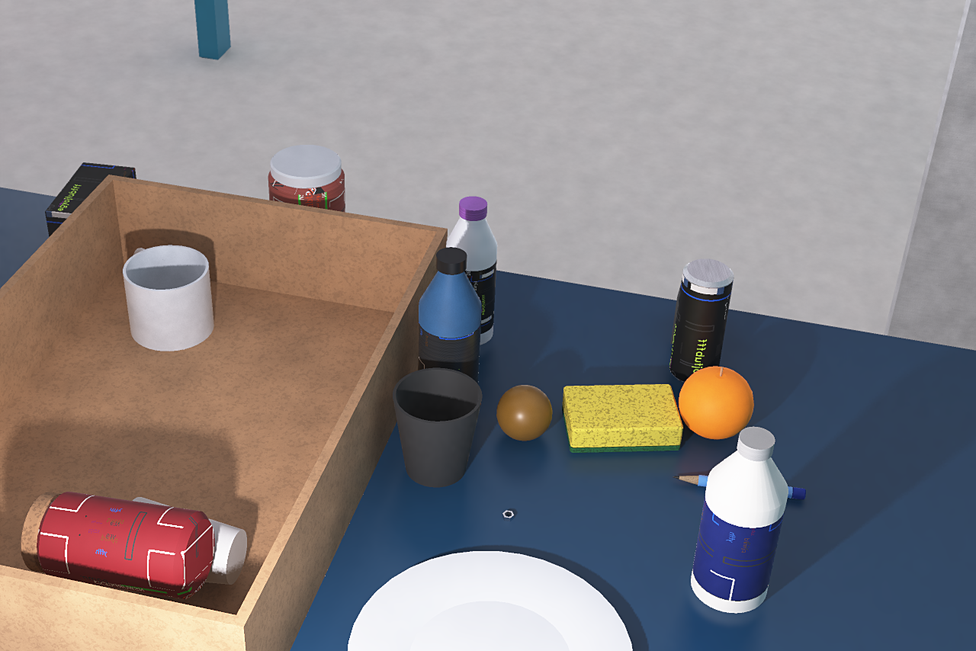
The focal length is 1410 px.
[INFO] depth at the cup at 436,441: 134 cm.
[INFO] proximity winner point 11,40 vs the ball at 524,412: The ball at 524,412.
[INFO] measured depth of point 85,432: 142 cm.
[INFO] sensor-to-bottle at 450,318 distance: 138 cm.
[INFO] the sponge at 621,418 depth from viewpoint: 143 cm.
[INFO] real distance the bottle at 450,318 to the ball at 524,412: 12 cm.
